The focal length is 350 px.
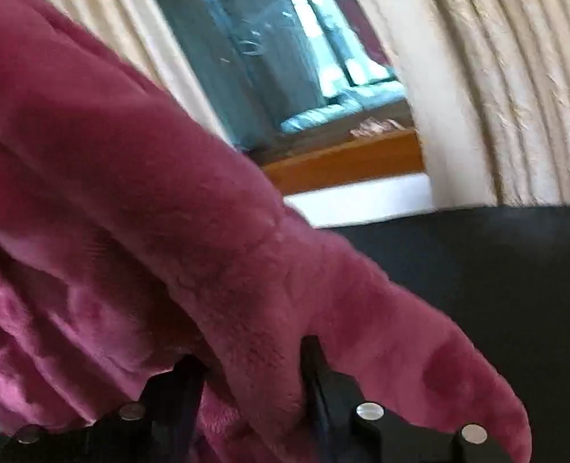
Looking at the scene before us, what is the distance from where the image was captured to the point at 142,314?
9.4 cm

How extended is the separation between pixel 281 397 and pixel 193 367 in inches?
1.06

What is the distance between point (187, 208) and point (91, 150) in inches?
1.09

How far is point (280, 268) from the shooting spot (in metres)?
0.094

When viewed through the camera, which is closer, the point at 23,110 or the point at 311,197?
the point at 23,110

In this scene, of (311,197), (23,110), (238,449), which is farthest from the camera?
(311,197)

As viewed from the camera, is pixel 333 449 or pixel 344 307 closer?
pixel 333 449

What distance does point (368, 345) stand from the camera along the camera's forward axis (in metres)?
0.120

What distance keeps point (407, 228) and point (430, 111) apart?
0.735 feet

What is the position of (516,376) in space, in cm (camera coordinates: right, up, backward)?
(25.0, -14.7, -29.2)

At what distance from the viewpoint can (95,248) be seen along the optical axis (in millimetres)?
87

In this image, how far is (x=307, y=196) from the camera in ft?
3.195

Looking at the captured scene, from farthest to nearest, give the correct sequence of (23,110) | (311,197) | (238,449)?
(311,197) > (238,449) > (23,110)

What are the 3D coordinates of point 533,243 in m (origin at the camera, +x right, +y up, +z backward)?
(0.386, -0.013, -0.445)

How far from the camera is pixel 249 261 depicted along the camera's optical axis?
0.294 ft

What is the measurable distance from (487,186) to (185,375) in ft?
2.093

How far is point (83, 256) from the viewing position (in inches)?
3.41

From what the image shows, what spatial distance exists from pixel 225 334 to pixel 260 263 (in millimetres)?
21

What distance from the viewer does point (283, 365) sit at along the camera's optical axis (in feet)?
0.290

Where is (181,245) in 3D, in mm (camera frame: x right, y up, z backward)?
(-25, -3, -84)

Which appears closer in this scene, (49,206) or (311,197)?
(49,206)

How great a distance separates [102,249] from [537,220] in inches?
24.33

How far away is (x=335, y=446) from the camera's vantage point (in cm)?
6.6
